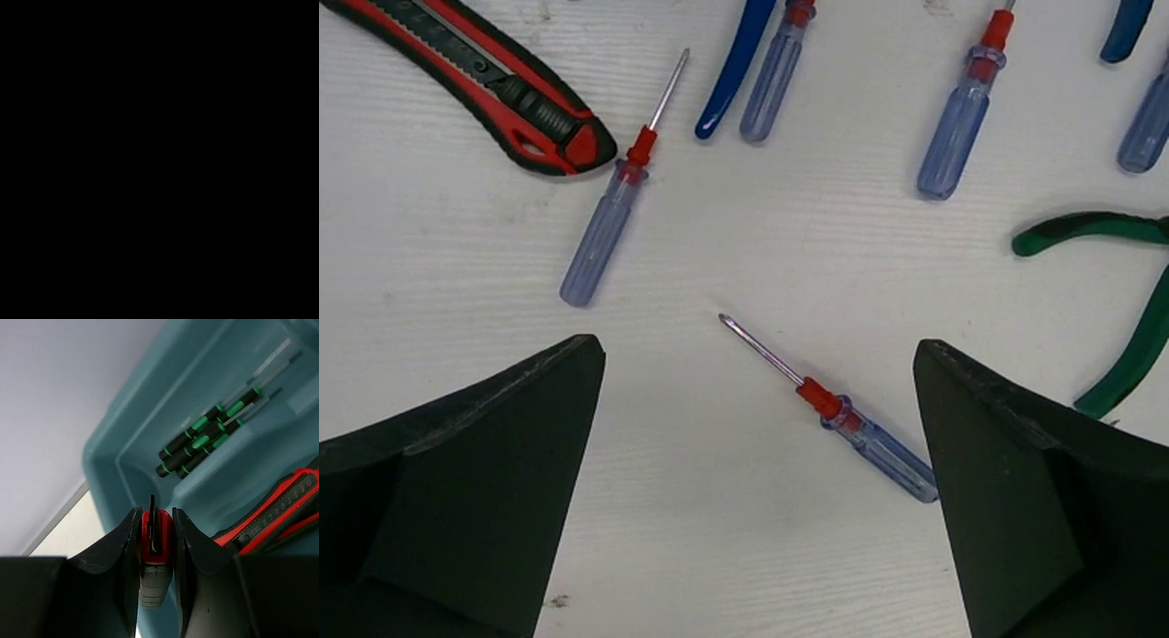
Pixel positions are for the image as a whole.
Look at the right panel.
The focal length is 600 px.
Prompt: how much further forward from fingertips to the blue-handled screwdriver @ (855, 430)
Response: roughly 0.052 metres

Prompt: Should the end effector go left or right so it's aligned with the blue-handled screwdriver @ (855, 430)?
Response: right

